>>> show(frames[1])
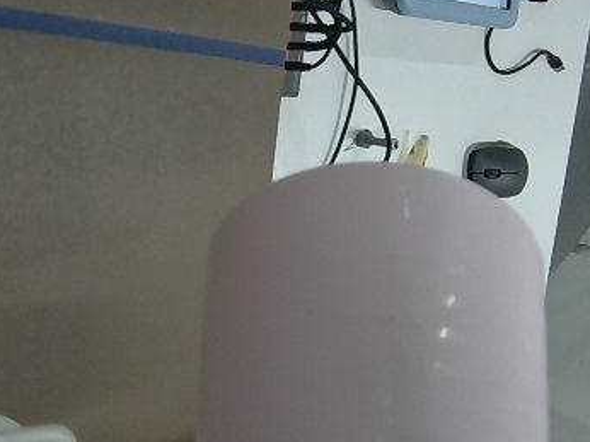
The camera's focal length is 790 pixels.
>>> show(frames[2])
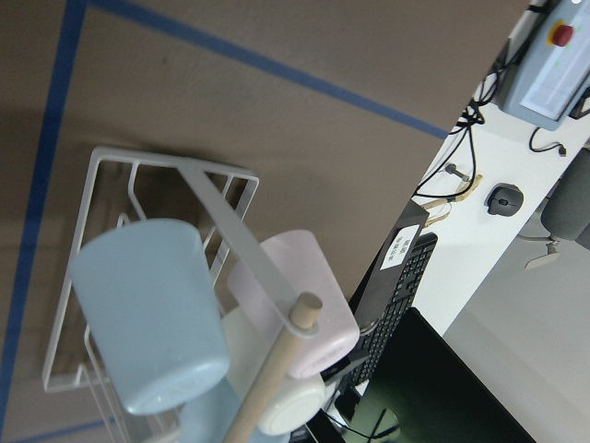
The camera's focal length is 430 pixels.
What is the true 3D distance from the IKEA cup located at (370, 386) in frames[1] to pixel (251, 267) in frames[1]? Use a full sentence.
The vector from the IKEA cup located at (370, 386) in frames[1] to pixel (251, 267) in frames[1] has a length of 0.03 m.
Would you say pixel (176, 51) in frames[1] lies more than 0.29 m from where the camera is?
Yes
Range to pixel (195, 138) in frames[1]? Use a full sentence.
Relative to the camera, pixel (195, 138) in frames[1] sits at a depth of 0.46 m.
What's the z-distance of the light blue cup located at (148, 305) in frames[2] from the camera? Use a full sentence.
The light blue cup located at (148, 305) in frames[2] is at a depth of 0.22 m.
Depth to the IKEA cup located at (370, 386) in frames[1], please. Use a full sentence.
From where the picture was taken, the IKEA cup located at (370, 386) in frames[1] is about 0.13 m away.
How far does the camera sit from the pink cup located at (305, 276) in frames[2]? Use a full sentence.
The depth of the pink cup located at (305, 276) in frames[2] is 0.29 m.
